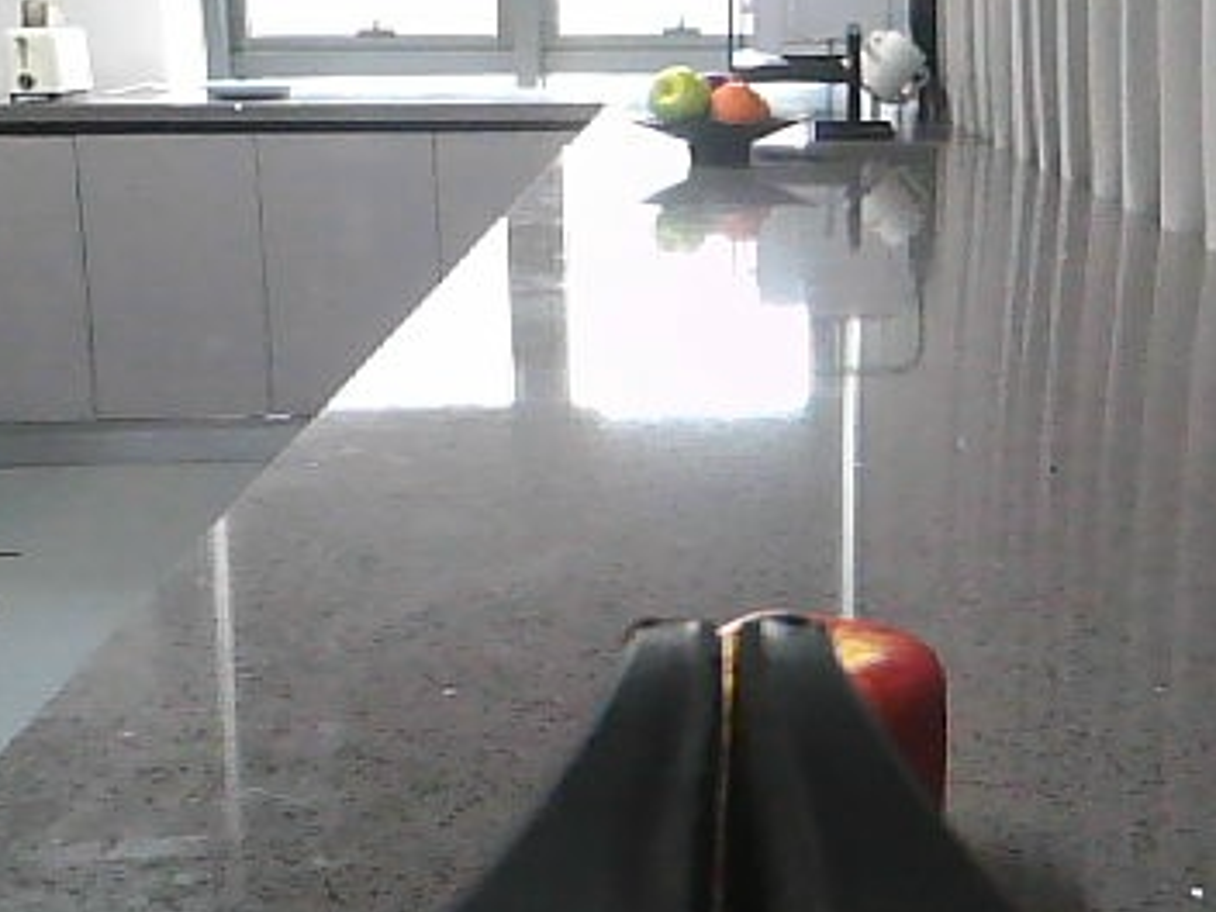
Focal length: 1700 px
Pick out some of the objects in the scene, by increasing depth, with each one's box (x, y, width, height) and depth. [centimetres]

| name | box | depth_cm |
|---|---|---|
| red apple | [815, 618, 132, 190] | 39.9 |
| dark fruit bowl | [639, 117, 156, 49] | 237.3 |
| orange fruit | [712, 79, 58, 45] | 237.5 |
| gray kitchen cabinet | [76, 135, 193, 283] | 399.9 |

